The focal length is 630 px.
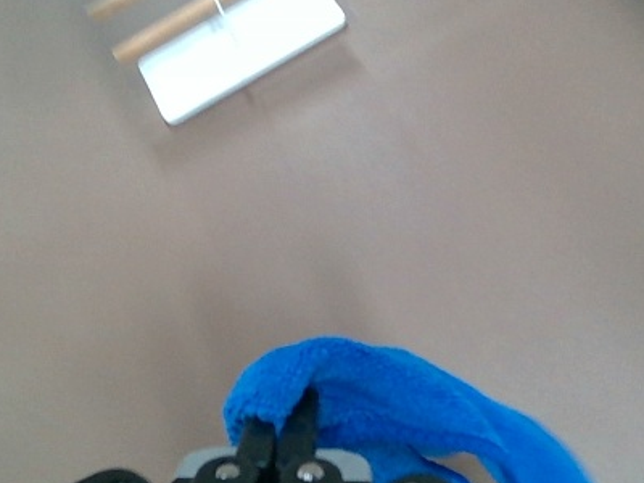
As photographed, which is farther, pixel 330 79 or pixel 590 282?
pixel 330 79

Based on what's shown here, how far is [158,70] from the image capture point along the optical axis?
729 millimetres

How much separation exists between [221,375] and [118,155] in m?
0.290

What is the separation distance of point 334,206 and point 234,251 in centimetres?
10.8

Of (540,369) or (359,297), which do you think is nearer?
(540,369)

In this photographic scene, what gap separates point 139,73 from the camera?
745 mm

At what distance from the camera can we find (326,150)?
64.2 centimetres

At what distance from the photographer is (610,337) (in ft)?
1.674

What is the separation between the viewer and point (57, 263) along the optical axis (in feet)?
2.185

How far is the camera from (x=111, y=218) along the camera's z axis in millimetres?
672

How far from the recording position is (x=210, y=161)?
0.670m

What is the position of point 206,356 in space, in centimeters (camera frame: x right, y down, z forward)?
(-10.6, 10.6, 58.6)

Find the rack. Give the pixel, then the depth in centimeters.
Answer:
(221,7), 67.1 centimeters

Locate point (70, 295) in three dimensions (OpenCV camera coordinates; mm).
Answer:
(-259, 55, 647)

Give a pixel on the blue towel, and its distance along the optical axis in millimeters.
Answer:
(409, 441), 164 millimeters

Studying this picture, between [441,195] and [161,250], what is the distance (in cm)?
28.7

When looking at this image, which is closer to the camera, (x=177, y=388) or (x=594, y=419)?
(x=594, y=419)

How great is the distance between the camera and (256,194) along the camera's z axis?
2.103 ft

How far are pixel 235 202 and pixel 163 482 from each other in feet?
0.882
